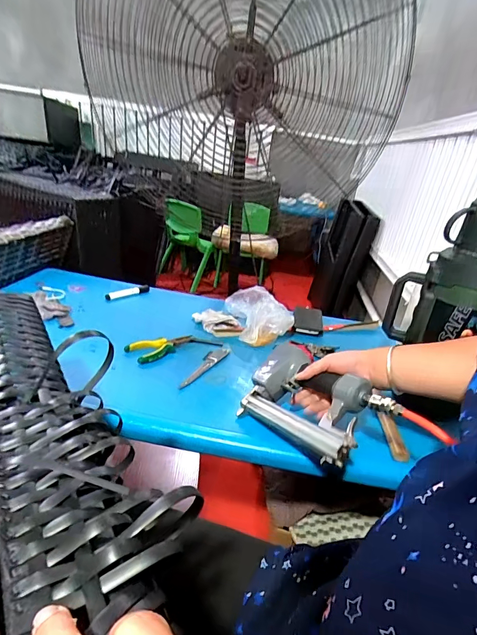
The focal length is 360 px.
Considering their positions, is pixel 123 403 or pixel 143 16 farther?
pixel 143 16

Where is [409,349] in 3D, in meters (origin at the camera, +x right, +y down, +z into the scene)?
(0.244, 0.052, 0.510)

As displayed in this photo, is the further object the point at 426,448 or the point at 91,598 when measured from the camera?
the point at 426,448

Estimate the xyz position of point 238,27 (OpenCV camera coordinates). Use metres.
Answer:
(0.004, -0.692, 1.066)

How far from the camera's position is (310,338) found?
940 millimetres

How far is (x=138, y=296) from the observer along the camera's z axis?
3.482ft

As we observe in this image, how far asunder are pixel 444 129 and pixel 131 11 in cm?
100.1

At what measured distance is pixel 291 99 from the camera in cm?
108.6

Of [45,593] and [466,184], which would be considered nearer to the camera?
[45,593]

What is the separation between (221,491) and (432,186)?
4.454 feet

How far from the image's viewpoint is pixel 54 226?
117.4 cm

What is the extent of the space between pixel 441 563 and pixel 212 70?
1238 millimetres

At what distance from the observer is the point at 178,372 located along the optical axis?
731 millimetres

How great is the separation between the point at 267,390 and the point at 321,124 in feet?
2.805

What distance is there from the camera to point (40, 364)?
0.355 meters

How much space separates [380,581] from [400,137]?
2.212 meters

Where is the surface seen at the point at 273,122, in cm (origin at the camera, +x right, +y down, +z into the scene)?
(10.0, -51.2, 112.5)

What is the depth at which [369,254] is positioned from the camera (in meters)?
2.177

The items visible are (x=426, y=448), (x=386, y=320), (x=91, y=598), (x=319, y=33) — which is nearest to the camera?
(x=91, y=598)

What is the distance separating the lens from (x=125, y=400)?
2.005 ft

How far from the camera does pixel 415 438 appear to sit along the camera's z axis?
0.563m

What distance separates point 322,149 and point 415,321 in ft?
2.130

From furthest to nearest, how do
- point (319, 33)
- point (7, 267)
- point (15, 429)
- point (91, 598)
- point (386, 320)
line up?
point (319, 33), point (7, 267), point (386, 320), point (15, 429), point (91, 598)
